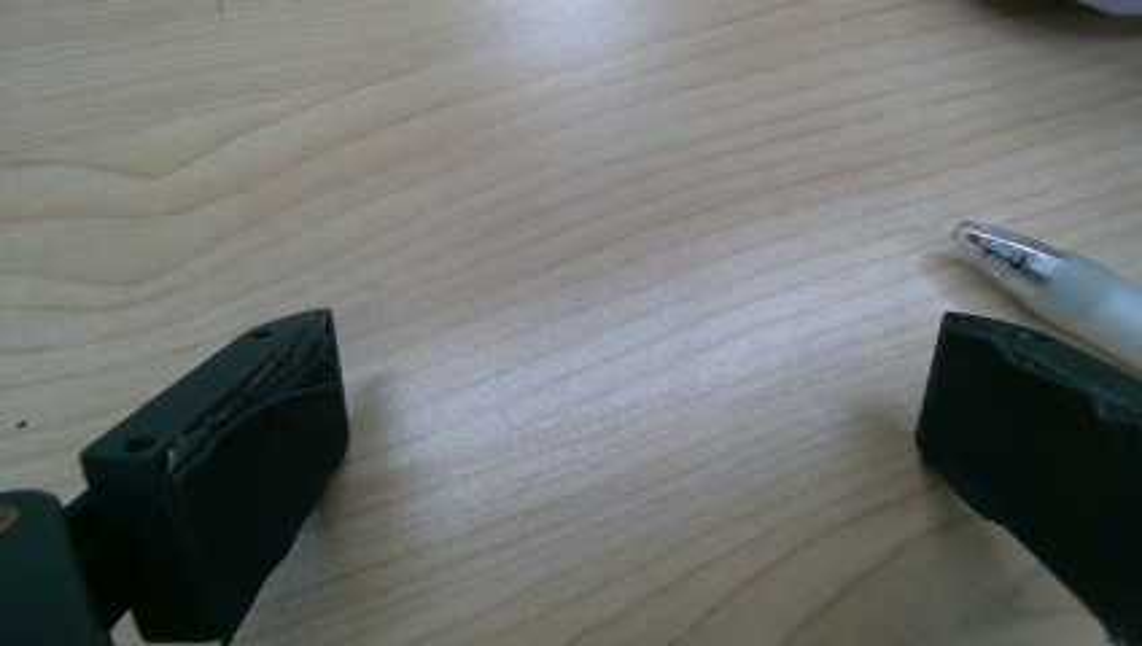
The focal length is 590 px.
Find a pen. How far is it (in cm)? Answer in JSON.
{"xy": [1065, 275], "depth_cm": 9.6}
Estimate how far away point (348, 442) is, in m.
0.096
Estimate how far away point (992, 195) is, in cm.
11.5
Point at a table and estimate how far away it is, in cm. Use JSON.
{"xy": [566, 203], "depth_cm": 11.4}
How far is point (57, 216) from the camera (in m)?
0.114
